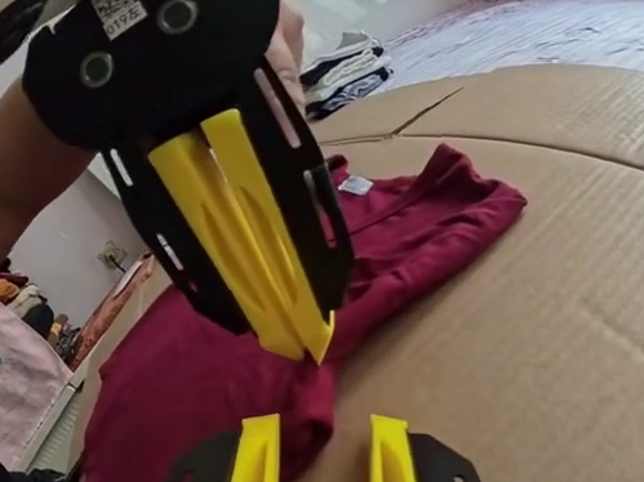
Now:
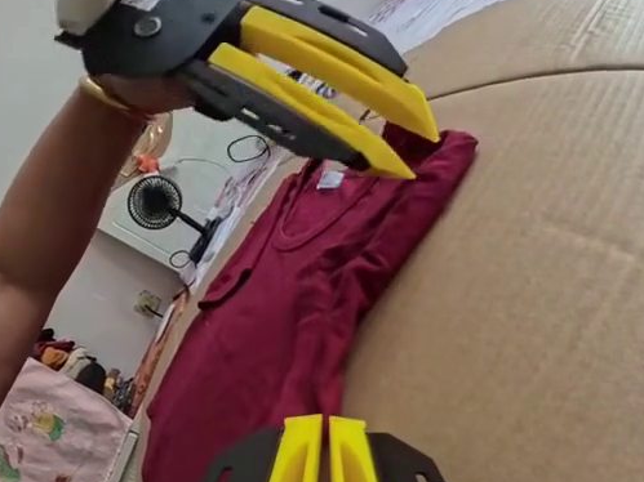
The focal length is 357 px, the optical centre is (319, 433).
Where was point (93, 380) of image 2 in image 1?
[40, 322]
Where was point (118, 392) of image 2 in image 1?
[62, 340]
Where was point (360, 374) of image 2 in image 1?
[372, 396]
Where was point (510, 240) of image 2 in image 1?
[545, 311]
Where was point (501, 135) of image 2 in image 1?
[549, 204]
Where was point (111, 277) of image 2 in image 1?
[80, 217]
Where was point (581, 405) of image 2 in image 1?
[589, 481]
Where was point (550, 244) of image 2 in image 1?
[582, 327]
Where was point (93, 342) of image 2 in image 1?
[47, 281]
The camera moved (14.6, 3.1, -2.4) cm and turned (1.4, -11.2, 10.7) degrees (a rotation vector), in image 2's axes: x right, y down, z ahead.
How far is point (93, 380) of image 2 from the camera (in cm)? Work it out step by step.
Same point in image 1: (40, 322)
Lens distortion: too large to triangulate
Depth ≈ 483.0 cm
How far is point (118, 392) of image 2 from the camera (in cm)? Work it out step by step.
Same point in image 1: (62, 340)
Lens distortion: too large to triangulate
Depth ≈ 505.4 cm
